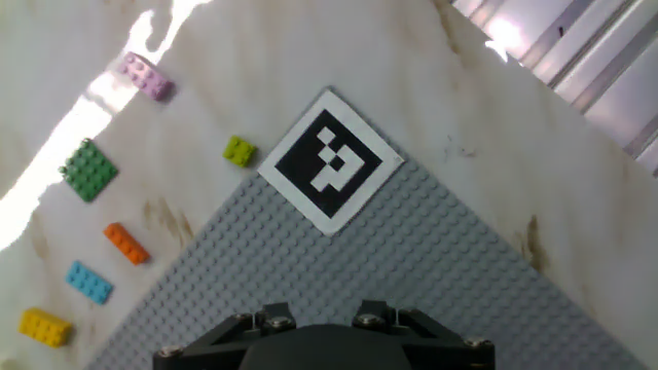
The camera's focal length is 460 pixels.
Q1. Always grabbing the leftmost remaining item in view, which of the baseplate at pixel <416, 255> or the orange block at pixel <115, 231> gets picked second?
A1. the baseplate

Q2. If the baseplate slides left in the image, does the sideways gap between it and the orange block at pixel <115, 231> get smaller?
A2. yes

